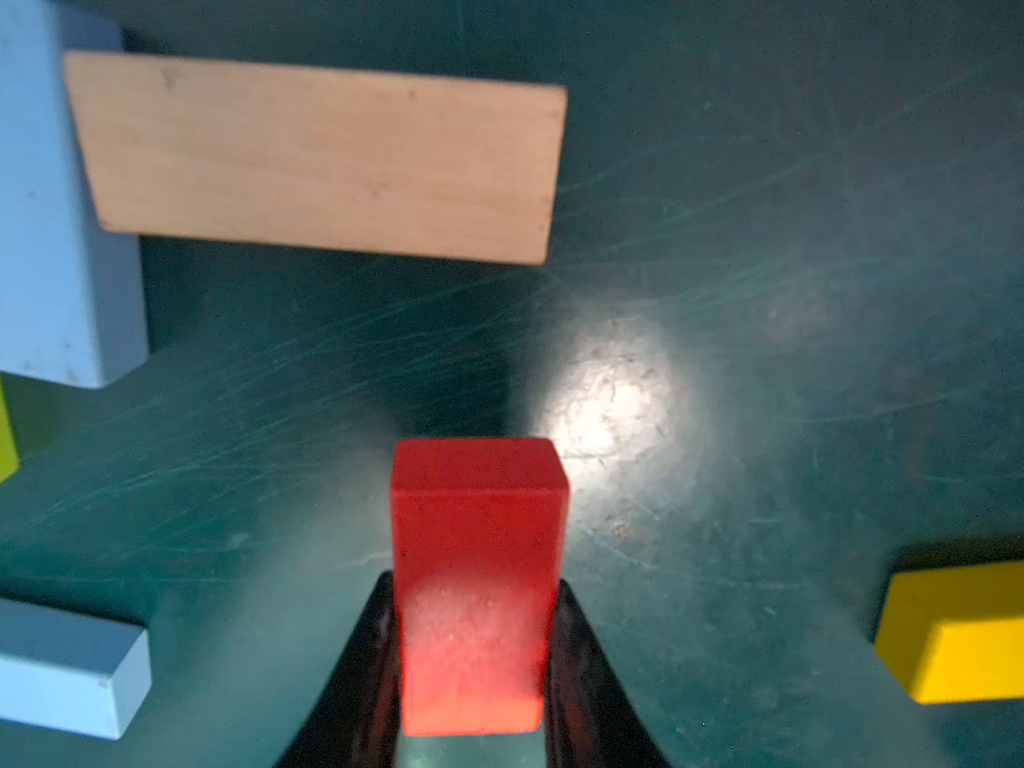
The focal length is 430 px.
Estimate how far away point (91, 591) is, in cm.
12.4
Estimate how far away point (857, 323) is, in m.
0.089
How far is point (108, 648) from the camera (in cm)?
12.0
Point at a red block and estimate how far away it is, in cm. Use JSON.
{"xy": [477, 494], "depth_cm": 7.0}
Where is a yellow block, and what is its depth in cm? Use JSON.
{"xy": [955, 635], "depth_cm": 10.1}
